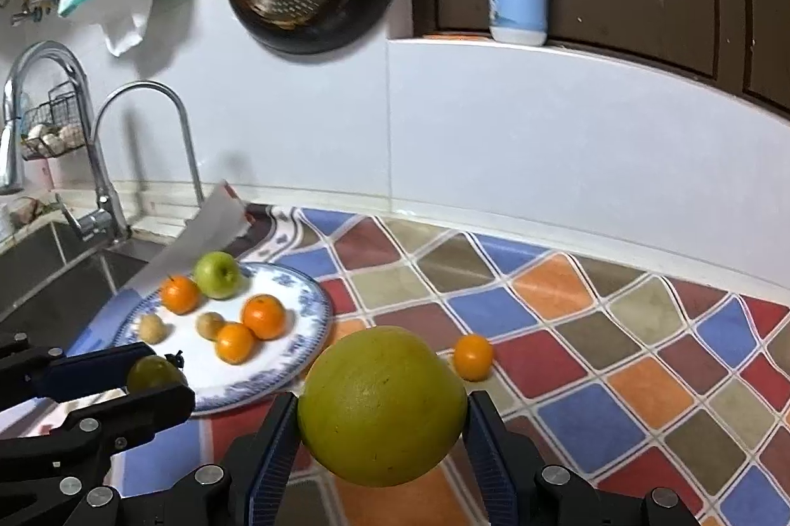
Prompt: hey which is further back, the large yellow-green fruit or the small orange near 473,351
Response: small orange

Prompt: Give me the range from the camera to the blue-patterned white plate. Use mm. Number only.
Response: 285

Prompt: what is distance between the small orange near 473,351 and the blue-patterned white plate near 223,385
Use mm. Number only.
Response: 196

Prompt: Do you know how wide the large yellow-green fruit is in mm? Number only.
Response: 46

